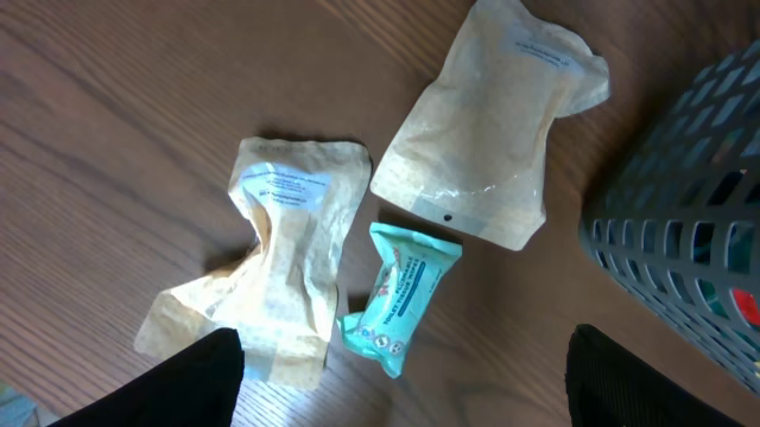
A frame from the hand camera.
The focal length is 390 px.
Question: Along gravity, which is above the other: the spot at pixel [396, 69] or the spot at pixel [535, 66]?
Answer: the spot at pixel [535, 66]

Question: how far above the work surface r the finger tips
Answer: approx. 0.268 meters

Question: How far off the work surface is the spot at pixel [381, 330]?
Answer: approx. 0.043 meters

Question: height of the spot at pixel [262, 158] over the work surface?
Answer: approx. 0.054 meters

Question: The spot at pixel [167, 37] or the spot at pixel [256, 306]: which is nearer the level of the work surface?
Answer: the spot at pixel [167, 37]

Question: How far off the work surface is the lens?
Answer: approx. 0.362 meters

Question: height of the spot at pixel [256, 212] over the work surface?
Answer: approx. 0.058 meters

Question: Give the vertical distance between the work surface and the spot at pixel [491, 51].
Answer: approx. 0.034 meters

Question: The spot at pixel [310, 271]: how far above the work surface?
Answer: approx. 0.020 meters

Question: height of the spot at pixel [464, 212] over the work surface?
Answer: approx. 0.020 meters

